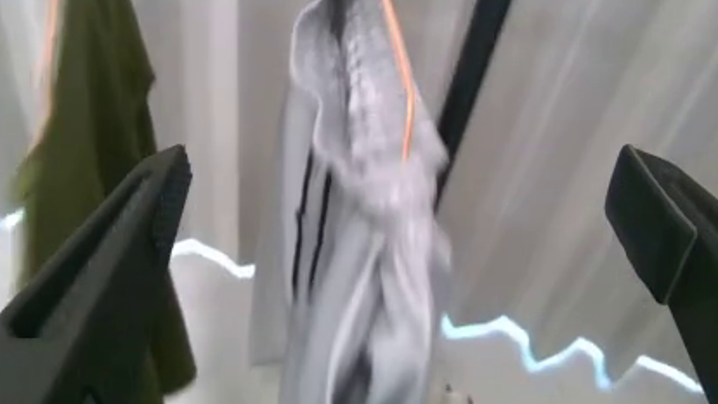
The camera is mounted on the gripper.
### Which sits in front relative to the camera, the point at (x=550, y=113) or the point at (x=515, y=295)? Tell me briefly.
That's the point at (x=550, y=113).

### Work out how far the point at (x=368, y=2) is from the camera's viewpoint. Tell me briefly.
That's 1.2 feet.

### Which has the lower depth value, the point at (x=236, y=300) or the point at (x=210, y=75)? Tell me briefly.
The point at (x=210, y=75) is the nearer one.

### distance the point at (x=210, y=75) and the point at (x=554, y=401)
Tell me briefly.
I get 3.7 feet.

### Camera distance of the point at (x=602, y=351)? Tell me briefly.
The depth is 4.8 feet.

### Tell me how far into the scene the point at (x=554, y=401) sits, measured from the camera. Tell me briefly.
That's 4.6 feet.

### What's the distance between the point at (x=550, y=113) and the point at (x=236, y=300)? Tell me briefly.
Estimated: 2.8 feet.

